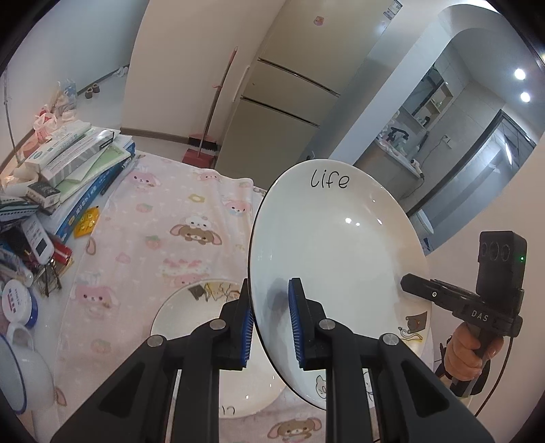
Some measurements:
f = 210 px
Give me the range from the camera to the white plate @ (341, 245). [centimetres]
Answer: 17.0 centimetres
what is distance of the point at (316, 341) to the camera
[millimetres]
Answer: 72 millimetres
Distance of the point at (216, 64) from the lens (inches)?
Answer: 42.7 inches
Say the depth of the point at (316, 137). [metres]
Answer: 1.640 metres
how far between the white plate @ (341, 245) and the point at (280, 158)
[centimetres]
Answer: 127.1 centimetres
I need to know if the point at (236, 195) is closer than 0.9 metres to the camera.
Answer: Yep
